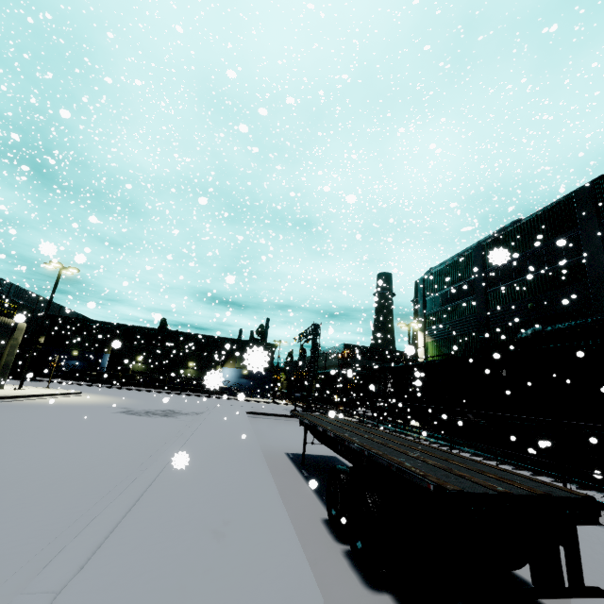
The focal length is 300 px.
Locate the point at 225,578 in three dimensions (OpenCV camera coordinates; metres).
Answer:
(-0.83, 2.98, 3.25)

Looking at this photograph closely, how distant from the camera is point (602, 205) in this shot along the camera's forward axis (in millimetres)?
16422

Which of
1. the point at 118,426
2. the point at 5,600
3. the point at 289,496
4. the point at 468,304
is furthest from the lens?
the point at 468,304

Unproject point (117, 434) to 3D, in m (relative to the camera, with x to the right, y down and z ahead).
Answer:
(-7.08, 5.09, 11.59)

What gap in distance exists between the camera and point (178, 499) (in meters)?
5.27

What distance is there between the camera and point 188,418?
1844 cm

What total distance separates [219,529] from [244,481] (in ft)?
7.95

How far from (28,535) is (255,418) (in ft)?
69.5

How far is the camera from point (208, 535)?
414 centimetres

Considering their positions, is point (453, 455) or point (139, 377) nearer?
point (453, 455)

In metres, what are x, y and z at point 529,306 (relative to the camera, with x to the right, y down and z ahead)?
(14.65, 0.27, 19.41)

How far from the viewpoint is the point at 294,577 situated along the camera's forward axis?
3.45 m

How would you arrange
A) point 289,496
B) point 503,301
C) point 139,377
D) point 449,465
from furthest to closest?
1. point 139,377
2. point 503,301
3. point 289,496
4. point 449,465

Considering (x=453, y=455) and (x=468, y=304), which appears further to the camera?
(x=468, y=304)

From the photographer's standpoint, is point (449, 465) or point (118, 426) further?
point (118, 426)

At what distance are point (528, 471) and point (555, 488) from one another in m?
9.60

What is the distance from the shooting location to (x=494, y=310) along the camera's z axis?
2241 cm

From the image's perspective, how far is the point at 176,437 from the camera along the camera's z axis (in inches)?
466

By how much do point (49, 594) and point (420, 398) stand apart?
2163 centimetres

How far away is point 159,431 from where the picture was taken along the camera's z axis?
43.1 ft

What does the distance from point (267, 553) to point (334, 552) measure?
5.83 ft

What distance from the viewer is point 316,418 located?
11.0 m

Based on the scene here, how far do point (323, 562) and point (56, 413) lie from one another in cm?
1632
